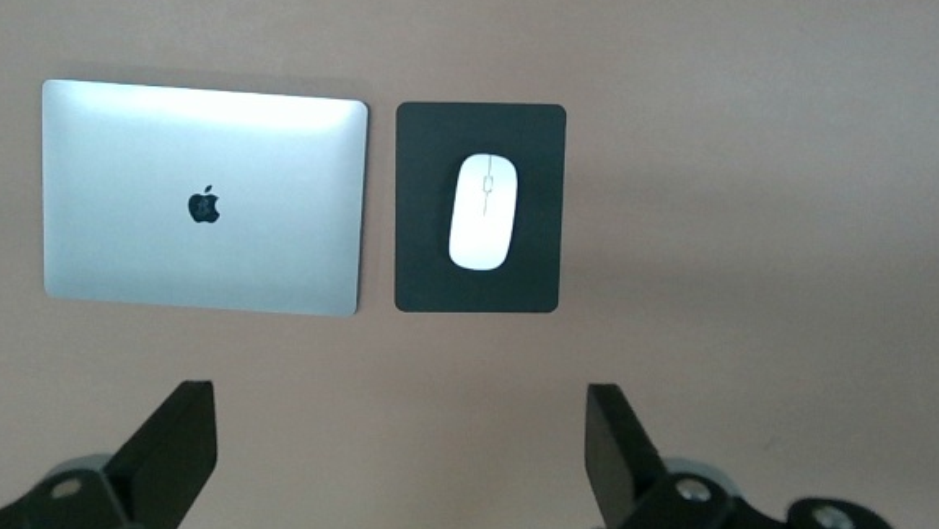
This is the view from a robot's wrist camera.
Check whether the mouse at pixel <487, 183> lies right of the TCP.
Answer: yes
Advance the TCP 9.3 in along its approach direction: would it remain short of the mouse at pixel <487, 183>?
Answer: yes
